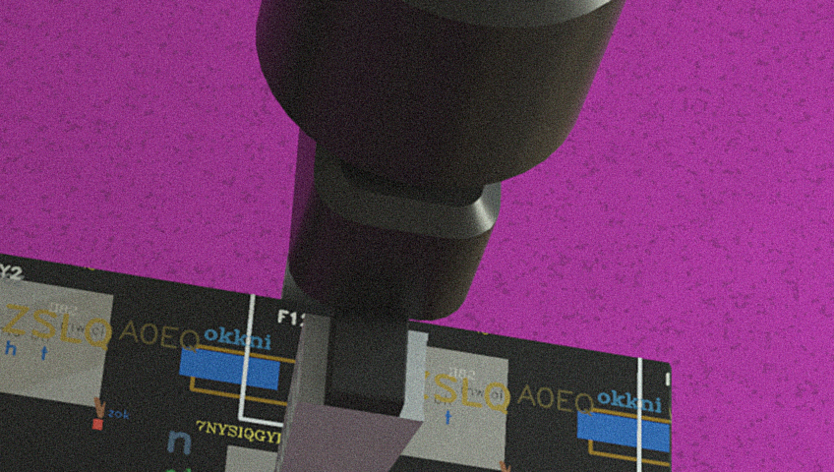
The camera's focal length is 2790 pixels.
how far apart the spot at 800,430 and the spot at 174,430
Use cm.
roughly 129.3 centimetres
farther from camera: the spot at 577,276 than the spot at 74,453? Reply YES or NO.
YES.
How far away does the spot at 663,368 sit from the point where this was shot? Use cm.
That's 65.7 centimetres.
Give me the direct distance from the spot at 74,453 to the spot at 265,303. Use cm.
Around 6.1 centimetres.
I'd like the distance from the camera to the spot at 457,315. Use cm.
Estimated at 192.8 centimetres.
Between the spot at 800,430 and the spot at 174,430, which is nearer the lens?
The spot at 174,430 is nearer the lens.
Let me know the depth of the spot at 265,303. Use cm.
I'd estimate 64.3 centimetres.
